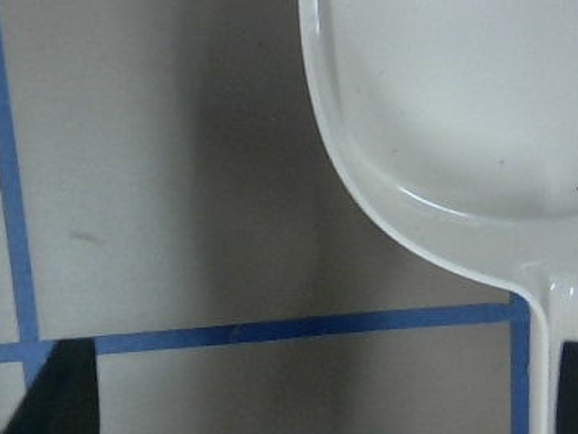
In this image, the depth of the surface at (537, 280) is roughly 348 millimetres.
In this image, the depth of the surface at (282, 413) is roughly 389 millimetres.
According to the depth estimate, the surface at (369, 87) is 351 millimetres from the camera.
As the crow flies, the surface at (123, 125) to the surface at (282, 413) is 164 millimetres.
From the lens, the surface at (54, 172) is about 361 millimetres away.
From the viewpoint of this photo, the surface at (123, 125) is 361 millimetres away.
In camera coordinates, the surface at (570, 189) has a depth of 372 millimetres.
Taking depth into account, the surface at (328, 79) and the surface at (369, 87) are 27 millimetres apart.
